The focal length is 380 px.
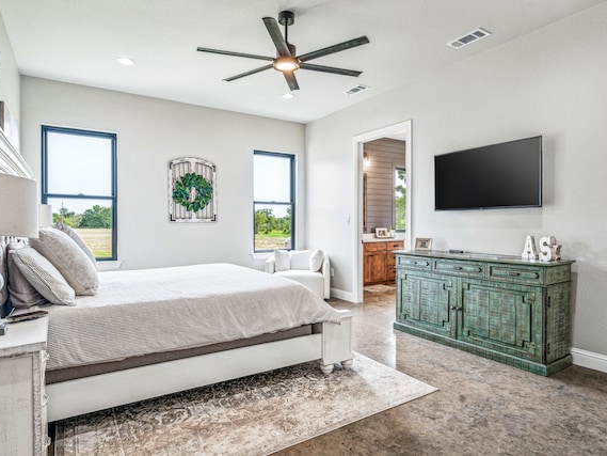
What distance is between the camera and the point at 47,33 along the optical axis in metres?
3.30

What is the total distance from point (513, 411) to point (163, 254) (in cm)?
434

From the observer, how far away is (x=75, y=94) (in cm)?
456

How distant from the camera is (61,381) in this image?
2.04 meters

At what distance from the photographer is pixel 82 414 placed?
87.8 inches

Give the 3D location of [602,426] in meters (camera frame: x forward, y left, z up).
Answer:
(2.24, -1.73, -1.15)

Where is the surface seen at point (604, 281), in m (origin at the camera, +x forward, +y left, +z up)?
(3.06, -2.37, -0.42)

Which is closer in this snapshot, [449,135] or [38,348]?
[38,348]

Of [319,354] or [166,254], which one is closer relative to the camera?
[319,354]

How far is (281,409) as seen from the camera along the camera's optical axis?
93.7 inches

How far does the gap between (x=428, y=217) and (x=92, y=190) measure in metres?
4.19

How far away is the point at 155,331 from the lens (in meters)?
2.28

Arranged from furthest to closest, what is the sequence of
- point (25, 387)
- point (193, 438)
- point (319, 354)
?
point (319, 354) > point (193, 438) > point (25, 387)

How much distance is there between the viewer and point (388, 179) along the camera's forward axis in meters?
7.59

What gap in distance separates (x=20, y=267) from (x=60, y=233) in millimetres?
514

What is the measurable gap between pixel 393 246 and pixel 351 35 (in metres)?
4.50

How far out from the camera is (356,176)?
5545 mm

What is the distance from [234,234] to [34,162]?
8.80 ft

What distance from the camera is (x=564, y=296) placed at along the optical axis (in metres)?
3.17

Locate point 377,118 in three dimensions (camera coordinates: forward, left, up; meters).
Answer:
(5.11, -0.99, 1.48)

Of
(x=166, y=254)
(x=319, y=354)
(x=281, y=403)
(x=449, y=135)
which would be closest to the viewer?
(x=281, y=403)

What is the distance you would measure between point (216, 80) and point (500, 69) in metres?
3.06
